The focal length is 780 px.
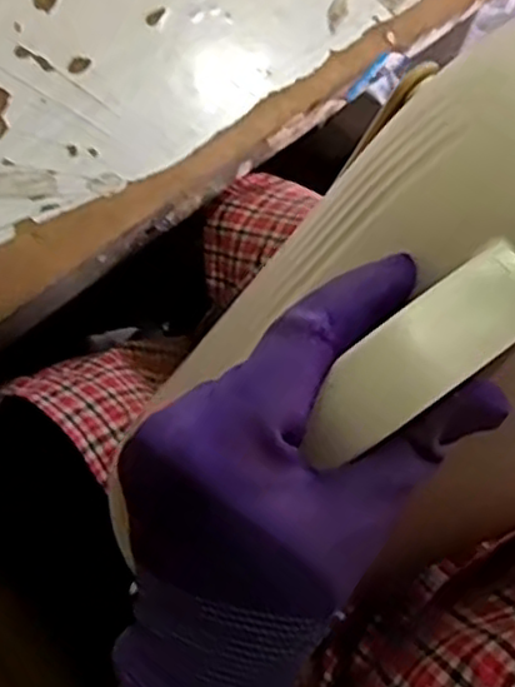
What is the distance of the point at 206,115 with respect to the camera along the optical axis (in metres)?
0.495

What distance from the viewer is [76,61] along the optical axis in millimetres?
496

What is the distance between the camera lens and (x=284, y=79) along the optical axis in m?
0.504

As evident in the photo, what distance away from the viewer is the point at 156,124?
1.612 ft

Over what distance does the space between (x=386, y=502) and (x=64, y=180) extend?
13.03 inches

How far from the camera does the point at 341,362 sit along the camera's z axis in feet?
0.721

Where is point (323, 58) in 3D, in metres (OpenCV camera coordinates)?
(0.041, -0.184, 0.511)

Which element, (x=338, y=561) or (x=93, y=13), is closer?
(x=338, y=561)

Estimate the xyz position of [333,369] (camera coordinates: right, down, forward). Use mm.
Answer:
(20, 7, 220)

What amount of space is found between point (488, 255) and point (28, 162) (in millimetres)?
342

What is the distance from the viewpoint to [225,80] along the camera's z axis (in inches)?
19.81

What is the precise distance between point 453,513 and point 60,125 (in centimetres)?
33.1

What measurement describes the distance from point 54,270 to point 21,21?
0.168 m

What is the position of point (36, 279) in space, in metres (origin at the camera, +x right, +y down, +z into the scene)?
(-0.136, -0.039, 0.470)

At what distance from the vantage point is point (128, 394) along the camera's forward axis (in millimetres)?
502

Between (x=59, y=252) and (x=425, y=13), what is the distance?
29.0 cm

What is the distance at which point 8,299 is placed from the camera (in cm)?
46.5

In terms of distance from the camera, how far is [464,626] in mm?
282

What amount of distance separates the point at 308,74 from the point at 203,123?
7.6cm
